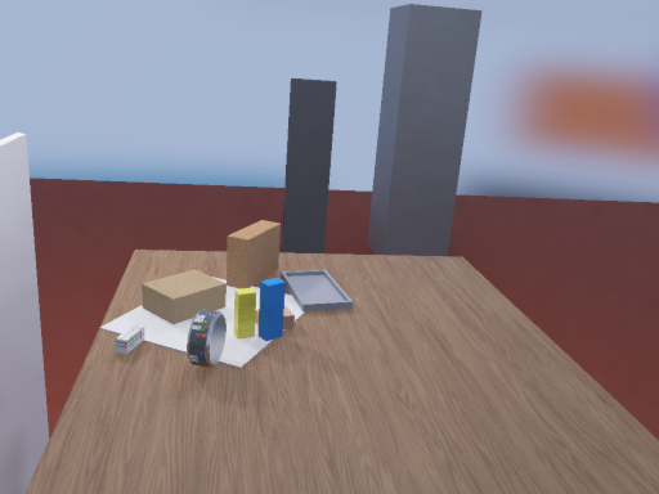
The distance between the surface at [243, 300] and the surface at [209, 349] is 5 inches.
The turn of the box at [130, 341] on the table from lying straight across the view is 77 degrees.
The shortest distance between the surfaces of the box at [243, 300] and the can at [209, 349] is 2 inches.
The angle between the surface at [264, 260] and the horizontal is 90 degrees.
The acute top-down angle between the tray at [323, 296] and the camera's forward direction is 19 degrees.
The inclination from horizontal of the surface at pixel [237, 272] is 90 degrees.
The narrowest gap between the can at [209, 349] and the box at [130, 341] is 4 inches.
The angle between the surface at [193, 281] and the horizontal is 0 degrees.
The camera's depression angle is 18 degrees.
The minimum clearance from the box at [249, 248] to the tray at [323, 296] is 1 inch.
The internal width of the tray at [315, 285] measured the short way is 3 inches.
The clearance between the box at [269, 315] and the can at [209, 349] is 3 inches.
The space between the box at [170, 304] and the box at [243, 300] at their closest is 4 inches.
